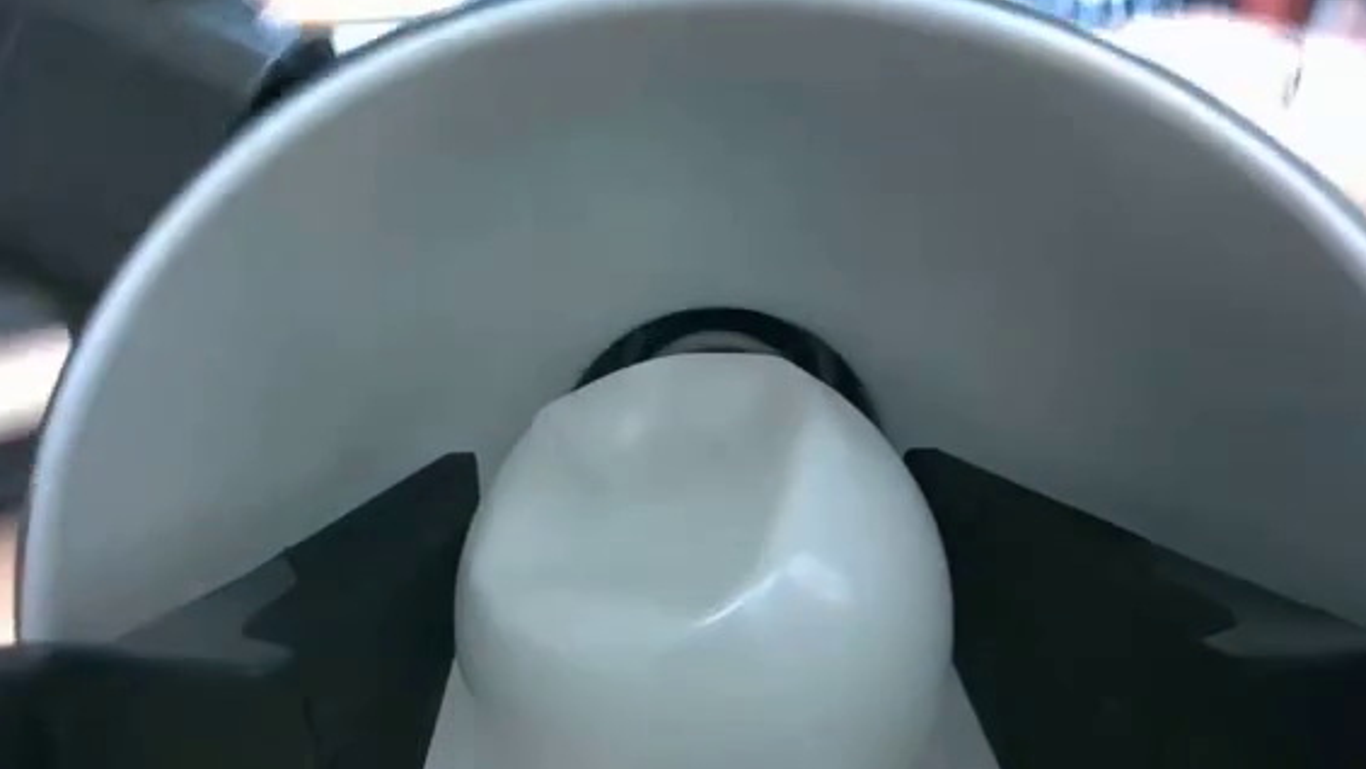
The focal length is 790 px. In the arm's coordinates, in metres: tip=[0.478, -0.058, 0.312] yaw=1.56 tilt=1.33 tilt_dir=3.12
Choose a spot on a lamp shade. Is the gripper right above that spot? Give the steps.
Lamp shade: pixel (238, 286)
Where the gripper would land: (719, 492)
Error right in the image ≈ -0.056 m
Error up in the image ≈ -0.008 m (measured in the arm's xy plane; from this camera angle, the point appears above the landing spot)
Image right, in the arm's axes = (cos(yaw), sin(yaw)) = (cos(1.56), sin(1.56)) = (0.011, 1.000)
Image up, in the arm's axes = (-sin(yaw), cos(yaw)) = (-1.000, 0.011)
Move = error right × image right + error up × image up = -0.056 × (0.011, 1.000) + (-0.008) × (-1.000, 0.011) = (0.007, -0.056) m
Goal = tip + move = (0.478, -0.058) + (0.007, -0.056) = (0.485, -0.114) m
Distance to move = √(0.007² + (-0.056)²) = 0.056 m
Lined up (within 0.02 m)? 0.056 ≥ 0.02, so no
